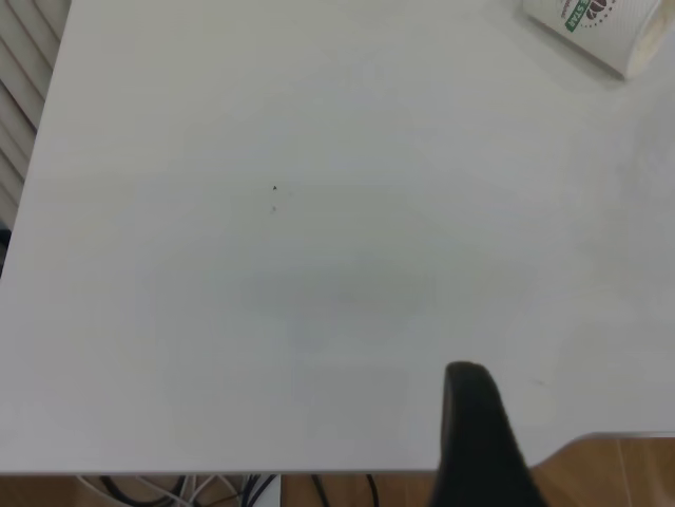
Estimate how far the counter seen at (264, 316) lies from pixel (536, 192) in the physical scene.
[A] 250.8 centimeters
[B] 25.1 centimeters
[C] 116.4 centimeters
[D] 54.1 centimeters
B
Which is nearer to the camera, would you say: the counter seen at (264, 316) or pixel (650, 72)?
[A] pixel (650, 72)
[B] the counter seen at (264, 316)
B
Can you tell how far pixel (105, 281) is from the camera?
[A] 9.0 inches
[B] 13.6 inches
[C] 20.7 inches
C
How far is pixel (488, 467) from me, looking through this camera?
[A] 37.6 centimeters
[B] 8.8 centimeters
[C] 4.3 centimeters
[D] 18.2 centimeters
B
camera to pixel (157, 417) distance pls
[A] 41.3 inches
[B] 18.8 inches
B
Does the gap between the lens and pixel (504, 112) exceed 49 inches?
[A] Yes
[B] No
B
